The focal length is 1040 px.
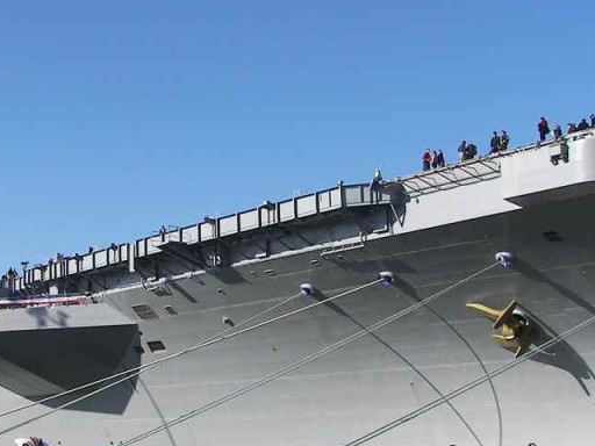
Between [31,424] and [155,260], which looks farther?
[31,424]

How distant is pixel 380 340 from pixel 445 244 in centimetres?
259

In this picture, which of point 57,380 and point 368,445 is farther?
point 57,380

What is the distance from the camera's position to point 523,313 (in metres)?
17.7

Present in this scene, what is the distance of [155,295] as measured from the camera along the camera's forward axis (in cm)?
2288

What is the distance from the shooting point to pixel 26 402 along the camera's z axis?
2779 centimetres

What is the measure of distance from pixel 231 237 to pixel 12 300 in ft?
23.8

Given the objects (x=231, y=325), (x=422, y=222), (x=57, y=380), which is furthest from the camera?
(x=57, y=380)

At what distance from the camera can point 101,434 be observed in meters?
25.7

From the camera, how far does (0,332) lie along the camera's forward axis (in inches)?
958

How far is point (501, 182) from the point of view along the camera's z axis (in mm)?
16376

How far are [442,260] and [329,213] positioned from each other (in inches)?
85.8

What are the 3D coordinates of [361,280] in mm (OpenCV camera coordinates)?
(1166, 1055, 19232)

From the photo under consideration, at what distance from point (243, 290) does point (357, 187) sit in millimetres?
3909

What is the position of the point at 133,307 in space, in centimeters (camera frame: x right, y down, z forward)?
(-377, 194, 2370)

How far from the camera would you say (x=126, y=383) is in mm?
24700

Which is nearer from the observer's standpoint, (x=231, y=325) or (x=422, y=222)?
(x=422, y=222)

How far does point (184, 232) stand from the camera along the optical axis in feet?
71.4

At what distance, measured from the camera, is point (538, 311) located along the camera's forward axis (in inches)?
697

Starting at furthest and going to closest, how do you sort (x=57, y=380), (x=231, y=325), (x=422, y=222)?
(x=57, y=380)
(x=231, y=325)
(x=422, y=222)

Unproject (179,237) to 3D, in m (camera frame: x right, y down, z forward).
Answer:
(-2.48, 0.31, 21.80)

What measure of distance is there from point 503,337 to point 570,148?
12.4 ft

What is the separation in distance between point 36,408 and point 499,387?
14.1 m
